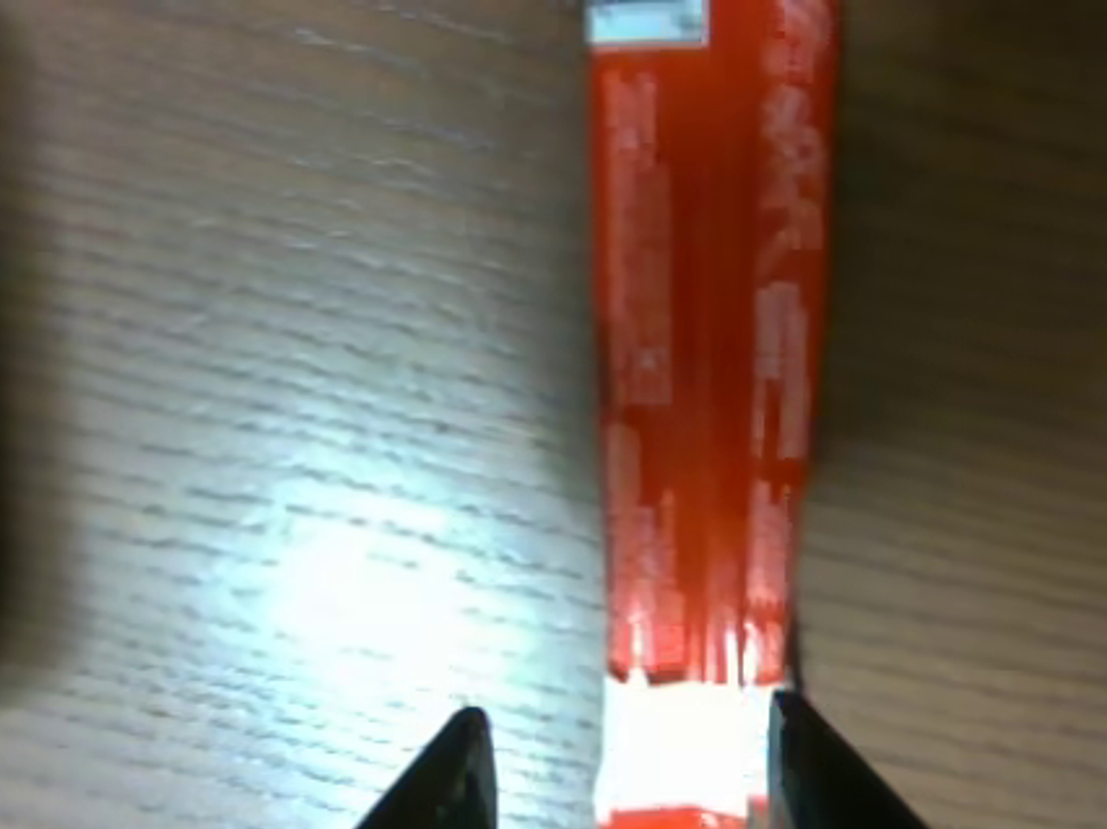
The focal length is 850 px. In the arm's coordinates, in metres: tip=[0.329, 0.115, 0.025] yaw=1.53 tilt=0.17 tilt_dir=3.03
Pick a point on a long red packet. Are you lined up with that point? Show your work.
Long red packet: pixel (697, 388)
Spot straight below the gripper: (608, 670)
Offset right in the picture ≈ 0.011 m
Offset up in the picture ≈ 0.039 m
Picture right, in the arm's axes = (cos(yaw), sin(yaw)) = (cos(1.53), sin(1.53)) = (0.041, 0.999)
Picture up, in the arm's axes = (-sin(yaw), cos(yaw)) = (-0.999, 0.041)
Move = offset right * picture right + offset up * picture up = 0.011 * (0.041, 0.999) + 0.039 * (-0.999, 0.041) = (-0.039, 0.013) m
New position = tip + move = (0.329, 0.115) + (-0.039, 0.013) = (0.290, 0.128) m
Distance to move = sqrt((-0.039)^2 + 0.013^2) = 0.041 m
Lined up (within 0.02 m)? 0.041 >= 0.02, so no
